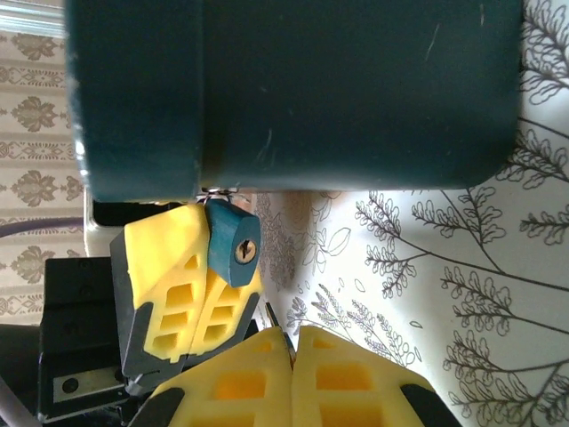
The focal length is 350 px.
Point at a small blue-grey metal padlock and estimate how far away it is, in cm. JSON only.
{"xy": [233, 243], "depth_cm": 11.2}
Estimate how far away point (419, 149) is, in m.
0.06
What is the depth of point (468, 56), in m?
0.06
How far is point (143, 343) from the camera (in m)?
0.13
